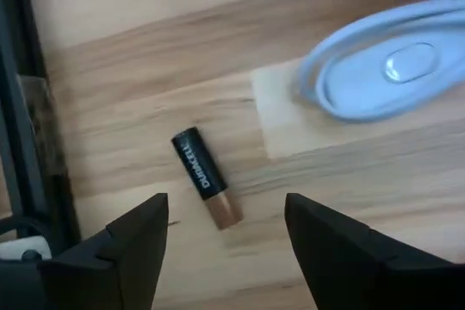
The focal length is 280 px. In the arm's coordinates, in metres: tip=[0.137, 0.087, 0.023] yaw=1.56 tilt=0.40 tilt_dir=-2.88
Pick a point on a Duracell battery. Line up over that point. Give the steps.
Duracell battery: at (189, 143)
Going straight down, the gripper lands at: (225, 199)
Offset right in the picture ≈ -0.016 m
Offset up in the picture ≈ 0.027 m
Picture right, in the arm's axes = (cos(yaw), sin(yaw)) = (cos(1.56), sin(1.56)) = (0.011, 1.000)
Picture up, in the arm's axes = (-sin(yaw), cos(yaw)) = (-1.000, 0.011)
Move = offset right × picture right + offset up × picture up = -0.016 × (0.011, 1.000) + 0.027 × (-1.000, 0.011) = (-0.027, -0.016) m
Target = tip + move = (0.137, 0.087) + (-0.027, -0.016) = (0.110, 0.071) m
Length of the move = √((-0.027)² + (-0.016)²) = 0.031 m
Lined up before moving (within 0.02 m)? 0.031 ≥ 0.02, so no
